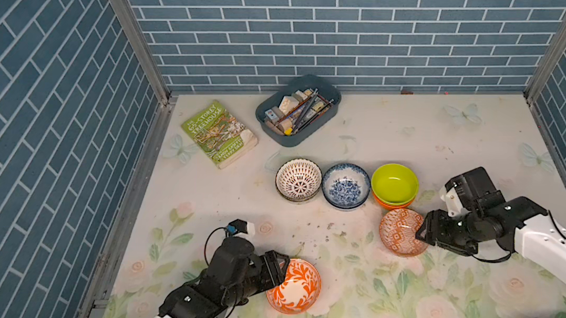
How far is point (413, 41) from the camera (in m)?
1.11
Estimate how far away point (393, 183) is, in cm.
97.6
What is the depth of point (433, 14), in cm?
104.8
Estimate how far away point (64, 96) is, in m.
0.81
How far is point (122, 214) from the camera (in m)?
1.01
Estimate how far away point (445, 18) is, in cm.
106.8
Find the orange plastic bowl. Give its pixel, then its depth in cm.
(384, 204), 91.7 cm
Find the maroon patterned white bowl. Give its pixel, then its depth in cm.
(297, 179), 99.5 cm
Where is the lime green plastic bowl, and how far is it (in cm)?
(394, 184), 98.5 cm
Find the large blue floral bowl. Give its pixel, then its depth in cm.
(345, 186), 98.8 cm
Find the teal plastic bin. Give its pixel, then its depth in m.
(306, 108), 1.160 m
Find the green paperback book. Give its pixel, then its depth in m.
(224, 140), 1.077 m
